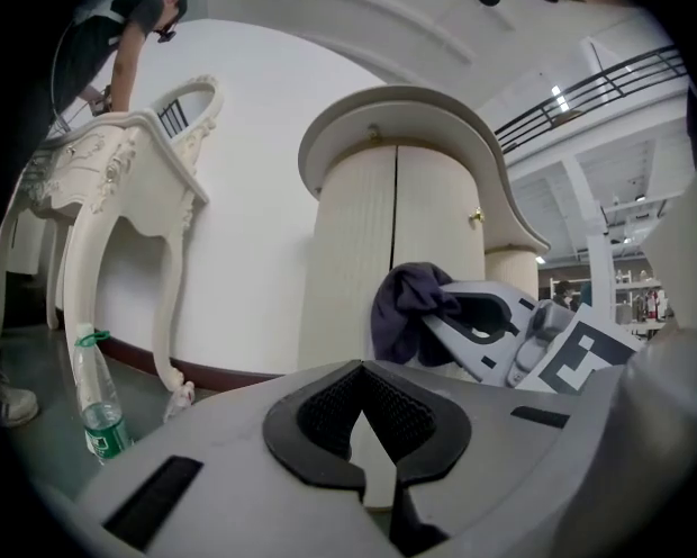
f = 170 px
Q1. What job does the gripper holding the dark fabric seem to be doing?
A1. Wiping down a cabinet

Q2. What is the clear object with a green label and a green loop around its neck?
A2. It is a plastic bottle with some liquid in it.

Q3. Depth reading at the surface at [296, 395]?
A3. 6.7 centimeters, roughly.

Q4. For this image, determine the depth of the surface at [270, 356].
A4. 61.6 centimeters or so.

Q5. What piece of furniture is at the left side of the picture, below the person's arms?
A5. A carved cream dressing table

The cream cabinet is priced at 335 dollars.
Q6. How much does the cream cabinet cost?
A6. The cream cabinet costs 335 dollars.

